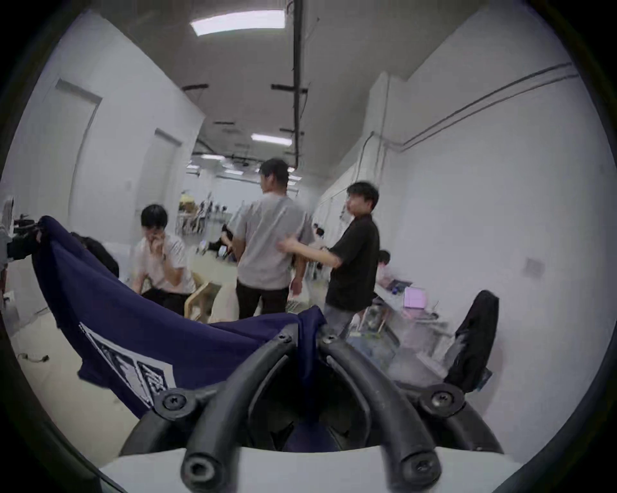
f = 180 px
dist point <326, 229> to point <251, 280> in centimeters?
333 centimeters or so.
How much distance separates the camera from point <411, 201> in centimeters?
Maybe 232 centimeters.
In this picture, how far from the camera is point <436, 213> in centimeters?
Approximately 180 centimeters.
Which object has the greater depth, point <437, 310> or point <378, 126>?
The farther one is point <378, 126>.
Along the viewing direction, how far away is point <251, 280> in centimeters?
Close to 138 centimeters.
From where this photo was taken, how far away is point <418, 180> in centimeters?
Its depth is about 220 centimeters.
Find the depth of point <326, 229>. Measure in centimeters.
Maybe 451 centimeters.
